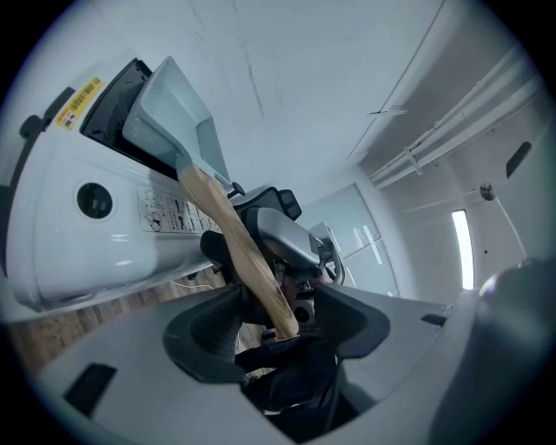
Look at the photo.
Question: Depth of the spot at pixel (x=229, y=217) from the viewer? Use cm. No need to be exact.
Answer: It's 10 cm away.

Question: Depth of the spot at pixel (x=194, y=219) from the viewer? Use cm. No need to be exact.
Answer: It's 14 cm away.

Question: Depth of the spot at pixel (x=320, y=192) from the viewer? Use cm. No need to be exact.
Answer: It's 227 cm away.

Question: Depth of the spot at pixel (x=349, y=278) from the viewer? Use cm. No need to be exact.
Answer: It's 212 cm away.

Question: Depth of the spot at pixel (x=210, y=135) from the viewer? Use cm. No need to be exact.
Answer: It's 22 cm away.

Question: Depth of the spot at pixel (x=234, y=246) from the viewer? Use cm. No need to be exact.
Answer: It's 10 cm away.

